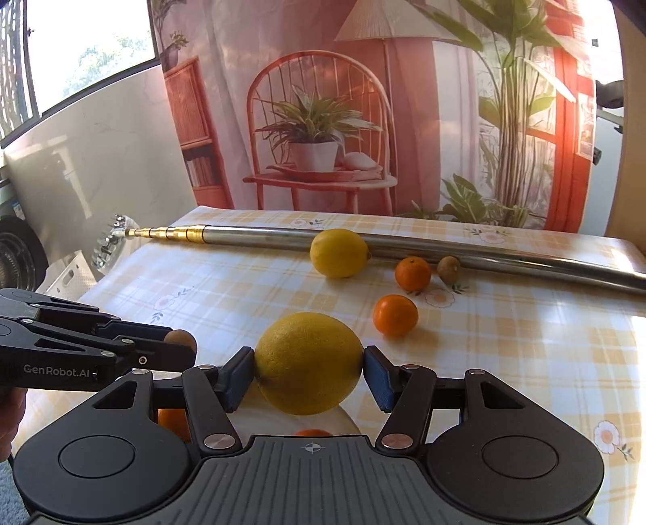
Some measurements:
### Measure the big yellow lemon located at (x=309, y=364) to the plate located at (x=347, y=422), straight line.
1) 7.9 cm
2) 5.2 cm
1)

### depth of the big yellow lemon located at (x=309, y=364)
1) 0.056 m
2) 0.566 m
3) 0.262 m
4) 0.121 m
4)

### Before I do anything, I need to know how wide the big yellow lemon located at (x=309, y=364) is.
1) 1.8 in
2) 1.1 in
1)

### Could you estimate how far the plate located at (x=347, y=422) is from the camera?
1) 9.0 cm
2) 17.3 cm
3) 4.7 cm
2)

